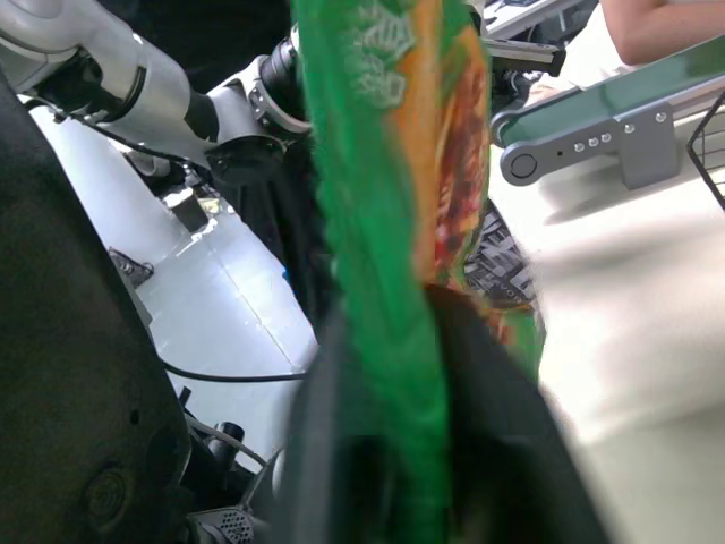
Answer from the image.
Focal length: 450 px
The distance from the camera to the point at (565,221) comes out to 40.9 cm.
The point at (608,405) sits 25.3 cm from the camera.
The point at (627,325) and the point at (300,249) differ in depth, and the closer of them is the point at (627,325).
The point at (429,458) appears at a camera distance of 6.3 cm.
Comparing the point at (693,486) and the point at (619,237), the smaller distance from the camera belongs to the point at (693,486).
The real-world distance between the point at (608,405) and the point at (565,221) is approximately 20.3 cm.
